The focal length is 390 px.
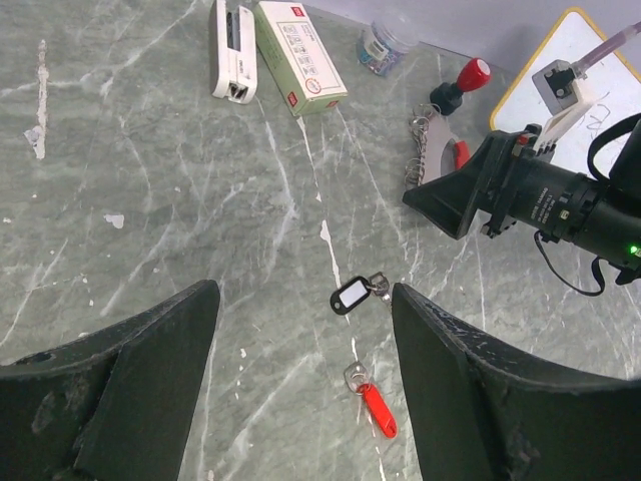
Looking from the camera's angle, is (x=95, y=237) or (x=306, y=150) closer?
(x=95, y=237)

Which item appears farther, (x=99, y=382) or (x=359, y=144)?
(x=359, y=144)

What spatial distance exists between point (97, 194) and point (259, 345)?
164 mm

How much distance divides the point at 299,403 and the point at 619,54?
0.650 meters

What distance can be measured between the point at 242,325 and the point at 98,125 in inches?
7.50

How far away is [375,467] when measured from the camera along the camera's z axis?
318 millimetres

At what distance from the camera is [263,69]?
1.324ft

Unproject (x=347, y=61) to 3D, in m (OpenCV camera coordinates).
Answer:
(0.034, -0.221, 0.477)

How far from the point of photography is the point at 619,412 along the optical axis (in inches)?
1.52

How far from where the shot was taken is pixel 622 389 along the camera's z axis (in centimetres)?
3.8

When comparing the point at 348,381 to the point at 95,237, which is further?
the point at 348,381

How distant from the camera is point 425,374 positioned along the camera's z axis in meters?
0.097

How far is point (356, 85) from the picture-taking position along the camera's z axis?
470 millimetres

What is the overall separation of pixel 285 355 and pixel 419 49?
48.4 centimetres

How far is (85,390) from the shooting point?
6.5 cm

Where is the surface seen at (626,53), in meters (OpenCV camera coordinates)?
(0.554, -0.342, 0.701)

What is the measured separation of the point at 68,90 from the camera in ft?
0.979

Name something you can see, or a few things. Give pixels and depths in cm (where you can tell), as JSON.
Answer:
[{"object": "small clear jar", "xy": [383, 45]}, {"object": "red-tagged key", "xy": [376, 408], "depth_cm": 32.7}, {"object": "black-tagged key", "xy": [351, 295], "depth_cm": 36.1}, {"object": "red-capped black cylinder", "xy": [462, 83], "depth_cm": 50.4}]
